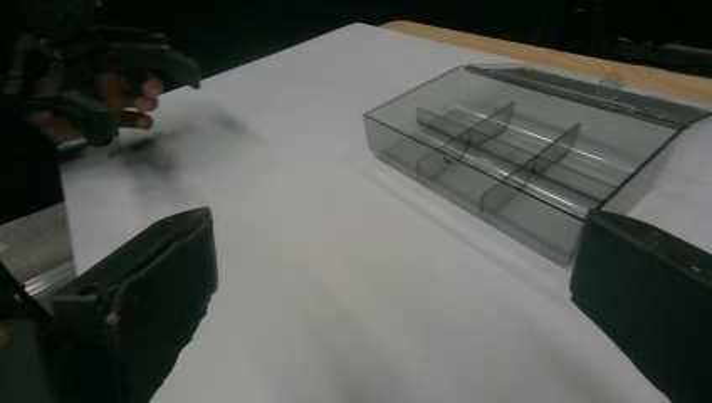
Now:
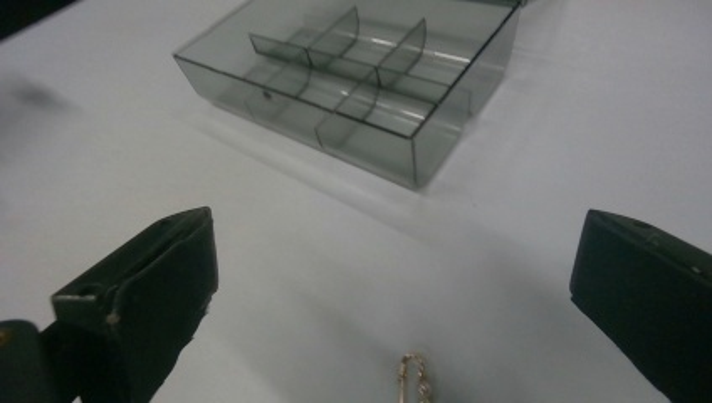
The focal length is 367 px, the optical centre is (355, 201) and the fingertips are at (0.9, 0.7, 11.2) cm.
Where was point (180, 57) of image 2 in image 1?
[368, 116]
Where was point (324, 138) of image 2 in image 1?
[486, 204]
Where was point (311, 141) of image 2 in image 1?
[468, 204]
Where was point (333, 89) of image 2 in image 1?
[487, 165]
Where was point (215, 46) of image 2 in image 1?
[391, 112]
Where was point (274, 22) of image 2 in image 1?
[433, 101]
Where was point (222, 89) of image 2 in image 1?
[388, 147]
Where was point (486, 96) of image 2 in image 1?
[635, 201]
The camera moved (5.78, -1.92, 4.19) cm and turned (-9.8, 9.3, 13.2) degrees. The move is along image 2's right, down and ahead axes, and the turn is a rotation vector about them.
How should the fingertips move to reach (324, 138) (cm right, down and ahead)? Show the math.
In image 1: (486, 204)
Lens distortion: small
With the camera's turn undone = (486, 204) rotated by (9.8, -9.3, -13.2) degrees = (414, 120)
Parallax in x = 414 - 324 = 90 px
Pixels from centre = 414 - 355 = 59 px
Depth = (focal length * move right - pixels from centre * move ahead) / parallax = (367 * 5.78 - 59 * 4.19) / 90 = (2121.26 - 247.21) / 90 = 1874.05 / 90 = 20.8 cm
Right of the camera = (x - centre x) * depth / focal length = (324 - 355) * 20.8 / 367 = -1.8 cm
Down from the camera = (y - centre y) * depth / focal length = (138 - 201) * 20.8 / 367 = -3.6 cm
Offset = (right, down, depth) - fingertips = (-1.8, -3.6, 20.8) - (0.9, 0.7, 11.2) = (-2.7, -4.3, 9.6) cm
If I closed now, would that point be between the fingertips? no
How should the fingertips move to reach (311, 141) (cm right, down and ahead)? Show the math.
In image 1: (468, 204)
Lens distortion: small
With the camera's turn undone = (468, 204) rotated by (9.8, -9.3, -13.2) degrees = (398, 123)
Parallax in x = 398 - 311 = 87 px
Pixels from centre = 398 - 355 = 43 px
Depth = (focal length * move right - pixels from centre * move ahead) / parallax = (367 * 5.78 - 43 * 4.19) / 87 = (2121.26 - 180.17) / 87 = 1941.09 / 87 = 22.3 cm
Right of the camera = (x - centre x) * depth / focal length = (311 - 355) * 22.3 / 367 = -2.7 cm
Down from the camera = (y - centre y) * depth / focal length = (141 - 201) * 22.3 / 367 = -3.6 cm
Offset = (right, down, depth) - fingertips = (-2.7, -3.6, 22.3) - (0.9, 0.7, 11.2) = (-3.6, -4.3, 11.1) cm
If I closed now, would that point be between the fingertips? no
